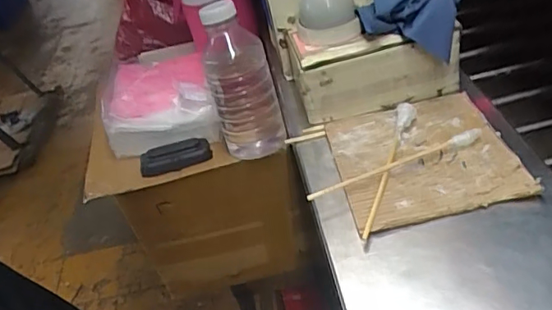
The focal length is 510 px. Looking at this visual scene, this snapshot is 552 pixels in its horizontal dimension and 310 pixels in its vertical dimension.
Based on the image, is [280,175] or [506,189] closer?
[506,189]

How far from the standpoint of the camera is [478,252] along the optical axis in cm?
46.2

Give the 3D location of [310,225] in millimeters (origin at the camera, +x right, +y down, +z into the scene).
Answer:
(59, 124, 898)

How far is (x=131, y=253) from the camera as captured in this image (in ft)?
5.55

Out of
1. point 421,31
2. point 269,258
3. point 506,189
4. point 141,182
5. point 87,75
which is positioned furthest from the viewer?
point 87,75

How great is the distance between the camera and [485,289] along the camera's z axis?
1.426ft

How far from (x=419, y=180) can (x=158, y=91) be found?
471mm

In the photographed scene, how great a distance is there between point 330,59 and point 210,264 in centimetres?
46.7

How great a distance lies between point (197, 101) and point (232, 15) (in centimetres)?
17.4

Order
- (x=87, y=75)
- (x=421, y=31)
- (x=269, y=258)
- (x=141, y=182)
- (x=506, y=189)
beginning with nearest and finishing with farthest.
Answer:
(x=506, y=189)
(x=421, y=31)
(x=141, y=182)
(x=269, y=258)
(x=87, y=75)

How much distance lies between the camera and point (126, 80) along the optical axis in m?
0.87

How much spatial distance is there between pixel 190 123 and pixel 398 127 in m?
0.33

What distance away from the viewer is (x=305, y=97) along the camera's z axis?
0.63 meters

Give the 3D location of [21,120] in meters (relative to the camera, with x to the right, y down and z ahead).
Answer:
(-1.203, -0.165, 2.383)

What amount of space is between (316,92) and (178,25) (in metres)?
0.45

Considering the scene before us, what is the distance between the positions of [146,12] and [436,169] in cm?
72.6

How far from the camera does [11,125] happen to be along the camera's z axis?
239.4 cm

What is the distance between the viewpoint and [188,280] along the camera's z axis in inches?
36.74

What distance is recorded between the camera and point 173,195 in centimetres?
78.8

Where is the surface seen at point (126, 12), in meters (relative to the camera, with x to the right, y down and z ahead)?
(-0.300, -0.285, 1.014)

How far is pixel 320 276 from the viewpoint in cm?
103.3

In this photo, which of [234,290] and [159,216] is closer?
[159,216]

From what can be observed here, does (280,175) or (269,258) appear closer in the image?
(280,175)
